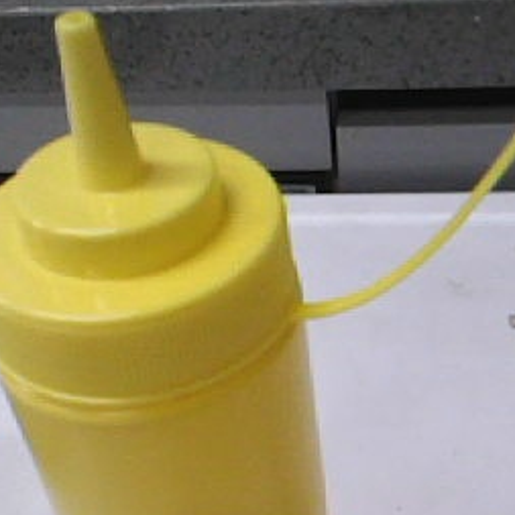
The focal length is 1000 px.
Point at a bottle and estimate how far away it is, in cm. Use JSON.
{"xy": [133, 269], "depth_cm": 17.4}
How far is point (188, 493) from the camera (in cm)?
20.0
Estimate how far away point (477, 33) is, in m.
0.408
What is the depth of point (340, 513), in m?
0.341
